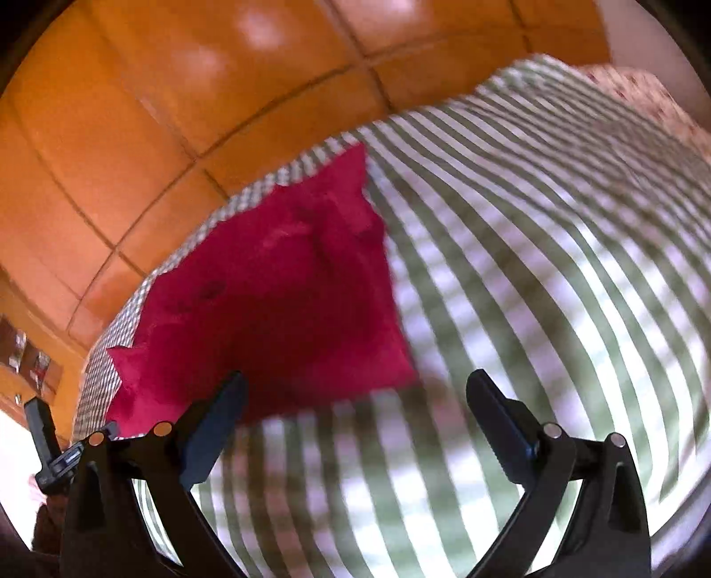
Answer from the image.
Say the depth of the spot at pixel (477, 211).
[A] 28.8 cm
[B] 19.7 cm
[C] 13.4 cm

B

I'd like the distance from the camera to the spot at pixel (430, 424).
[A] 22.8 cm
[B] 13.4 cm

B

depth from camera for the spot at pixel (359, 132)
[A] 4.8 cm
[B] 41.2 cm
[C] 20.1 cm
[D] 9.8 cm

B

